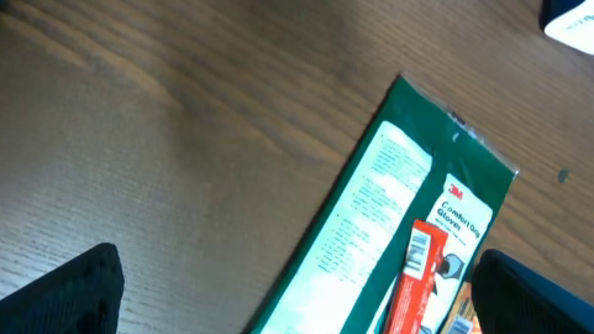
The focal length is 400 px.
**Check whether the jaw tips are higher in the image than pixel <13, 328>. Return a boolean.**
True.

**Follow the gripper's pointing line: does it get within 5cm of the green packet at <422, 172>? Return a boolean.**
False

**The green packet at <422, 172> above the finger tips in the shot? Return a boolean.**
True.

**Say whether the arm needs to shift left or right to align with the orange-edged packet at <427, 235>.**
Right.

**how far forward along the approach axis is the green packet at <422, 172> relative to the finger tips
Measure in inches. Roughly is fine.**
About 8in.

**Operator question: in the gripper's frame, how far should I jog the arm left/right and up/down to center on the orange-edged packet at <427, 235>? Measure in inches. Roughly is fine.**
4in right and 5in down.

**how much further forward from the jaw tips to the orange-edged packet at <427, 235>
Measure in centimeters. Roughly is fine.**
About 17cm.

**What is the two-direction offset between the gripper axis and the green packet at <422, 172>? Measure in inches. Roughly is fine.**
4in right and 4in down.

